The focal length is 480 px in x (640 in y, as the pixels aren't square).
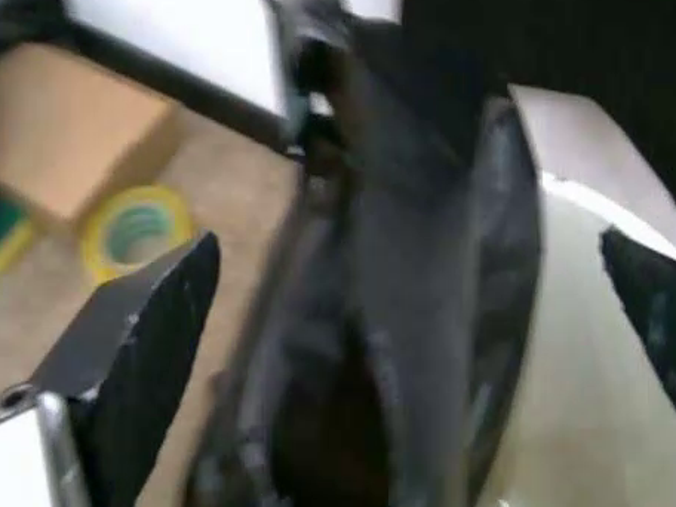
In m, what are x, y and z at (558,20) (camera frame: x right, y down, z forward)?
(0.181, -0.144, 0.385)

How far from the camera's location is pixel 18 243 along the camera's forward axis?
606 mm

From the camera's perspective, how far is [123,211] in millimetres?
605

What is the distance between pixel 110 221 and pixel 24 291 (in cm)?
11.9

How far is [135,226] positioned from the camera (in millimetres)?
618

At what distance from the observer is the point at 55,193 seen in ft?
1.98

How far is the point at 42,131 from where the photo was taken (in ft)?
2.15

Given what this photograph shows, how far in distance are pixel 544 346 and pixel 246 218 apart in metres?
0.43

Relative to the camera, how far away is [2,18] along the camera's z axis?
2.339 ft

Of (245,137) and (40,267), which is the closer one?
(40,267)

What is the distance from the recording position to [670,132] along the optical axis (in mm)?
364

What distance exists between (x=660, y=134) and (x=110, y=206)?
0.58 m

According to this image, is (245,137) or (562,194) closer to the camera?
(562,194)

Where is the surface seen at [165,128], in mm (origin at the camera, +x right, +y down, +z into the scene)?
(-239, -130, 677)

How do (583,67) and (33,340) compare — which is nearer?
(583,67)

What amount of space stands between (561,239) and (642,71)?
0.479 ft

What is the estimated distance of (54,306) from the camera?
58.1 centimetres

